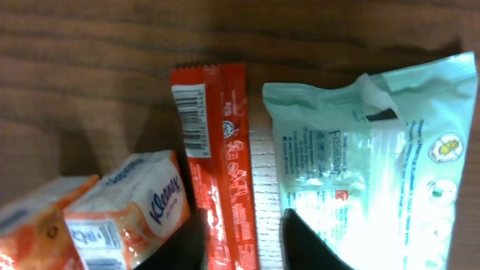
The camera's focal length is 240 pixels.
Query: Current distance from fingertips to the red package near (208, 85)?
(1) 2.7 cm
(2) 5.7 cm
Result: 2
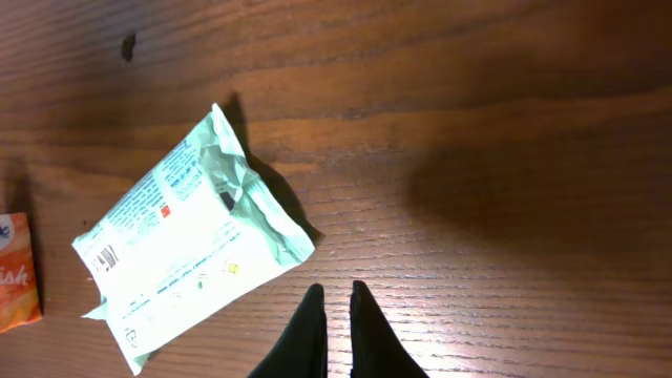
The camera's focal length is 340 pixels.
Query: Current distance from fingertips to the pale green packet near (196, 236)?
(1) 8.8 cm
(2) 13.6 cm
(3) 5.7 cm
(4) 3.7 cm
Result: 1
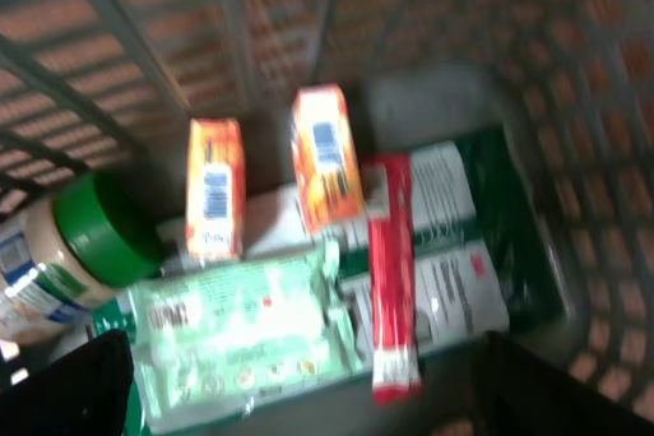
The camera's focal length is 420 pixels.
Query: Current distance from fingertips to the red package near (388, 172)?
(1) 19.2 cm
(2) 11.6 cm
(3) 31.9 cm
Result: 1
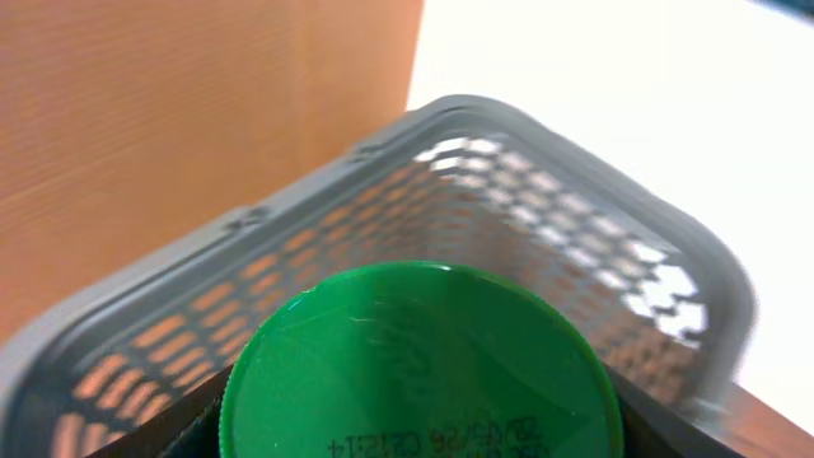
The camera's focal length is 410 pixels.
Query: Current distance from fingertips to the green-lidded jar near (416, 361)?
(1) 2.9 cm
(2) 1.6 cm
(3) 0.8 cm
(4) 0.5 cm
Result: 1
